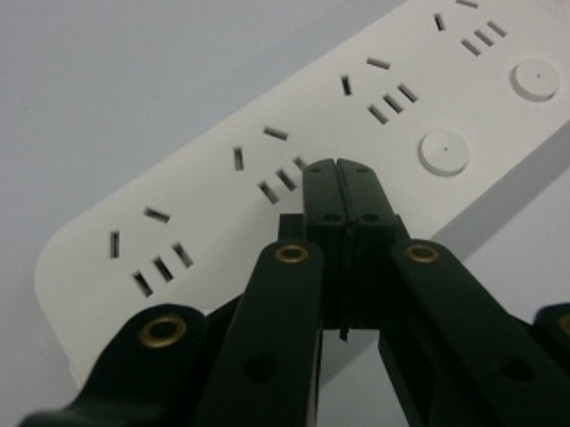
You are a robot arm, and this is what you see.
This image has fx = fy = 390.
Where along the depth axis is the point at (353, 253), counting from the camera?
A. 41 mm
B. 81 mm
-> B
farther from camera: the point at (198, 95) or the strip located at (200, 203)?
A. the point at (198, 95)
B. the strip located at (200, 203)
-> A
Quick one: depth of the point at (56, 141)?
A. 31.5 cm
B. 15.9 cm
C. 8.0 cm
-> B
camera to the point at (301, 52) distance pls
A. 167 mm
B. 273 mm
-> A
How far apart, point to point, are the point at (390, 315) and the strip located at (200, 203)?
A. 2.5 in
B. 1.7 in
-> A
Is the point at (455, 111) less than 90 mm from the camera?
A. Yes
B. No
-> B
